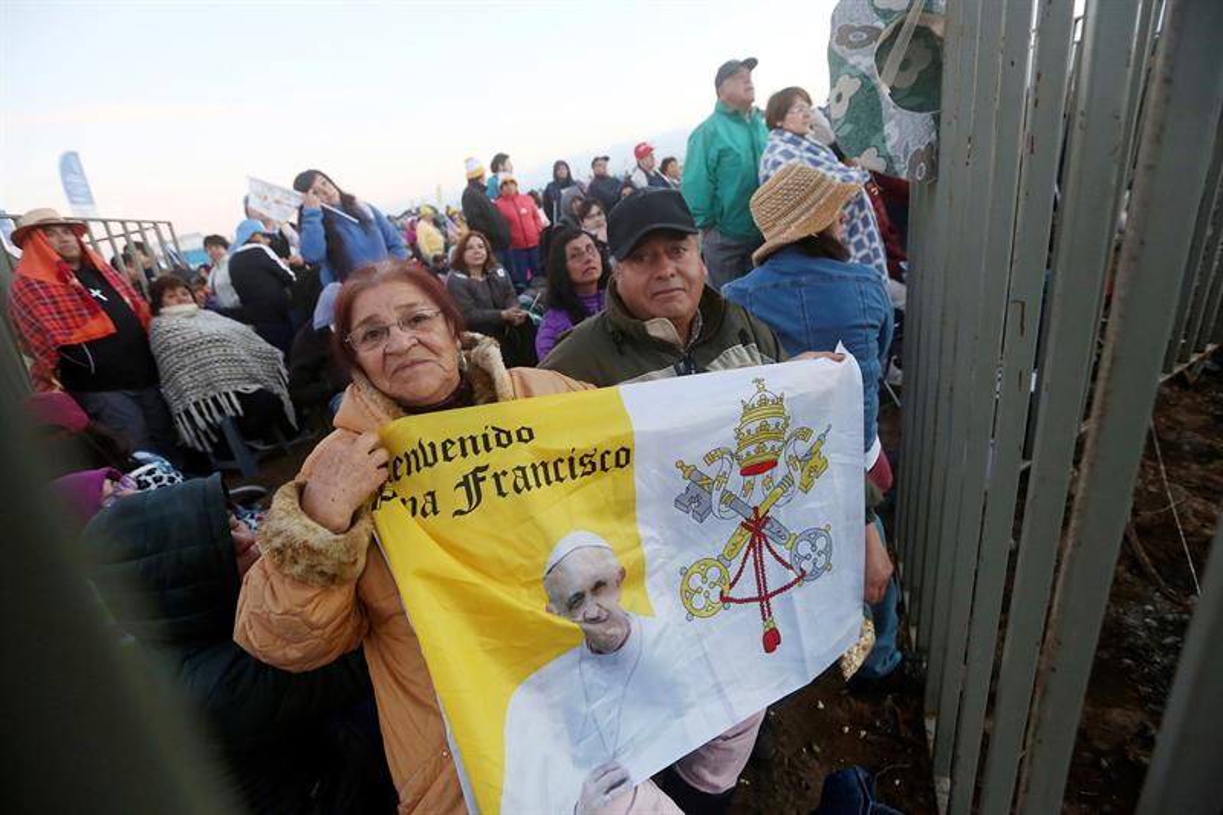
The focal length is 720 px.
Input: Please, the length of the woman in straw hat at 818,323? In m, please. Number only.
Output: 1.30
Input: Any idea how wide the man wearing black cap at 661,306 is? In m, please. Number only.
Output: 0.48
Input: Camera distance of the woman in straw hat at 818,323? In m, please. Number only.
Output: 1.78
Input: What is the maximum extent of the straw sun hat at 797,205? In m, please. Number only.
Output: 0.31
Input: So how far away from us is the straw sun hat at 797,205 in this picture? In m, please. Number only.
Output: 1.76
